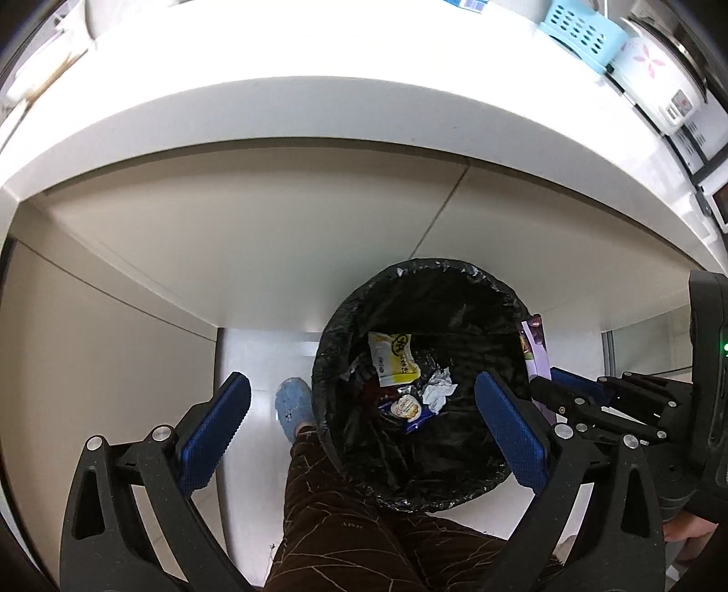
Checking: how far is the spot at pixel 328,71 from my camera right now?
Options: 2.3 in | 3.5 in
3.5 in
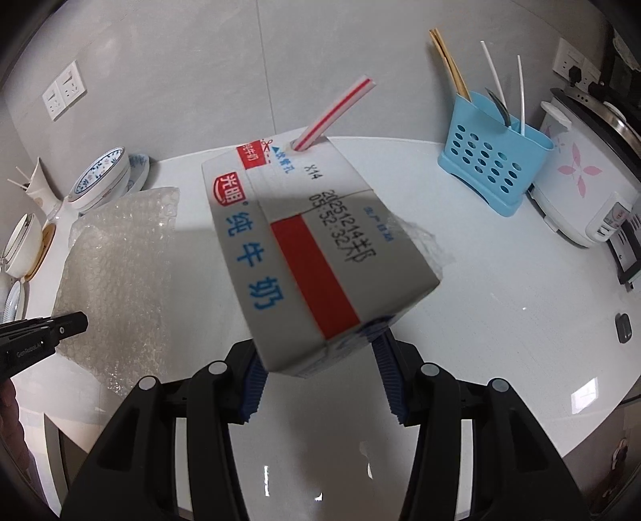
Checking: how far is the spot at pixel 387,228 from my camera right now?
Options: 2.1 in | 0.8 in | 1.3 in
2.1 in
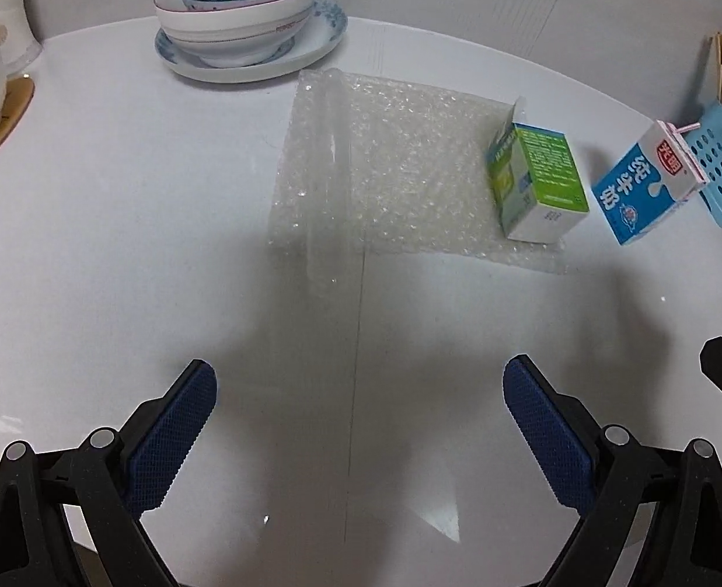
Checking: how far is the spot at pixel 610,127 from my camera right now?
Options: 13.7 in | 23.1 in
13.7 in
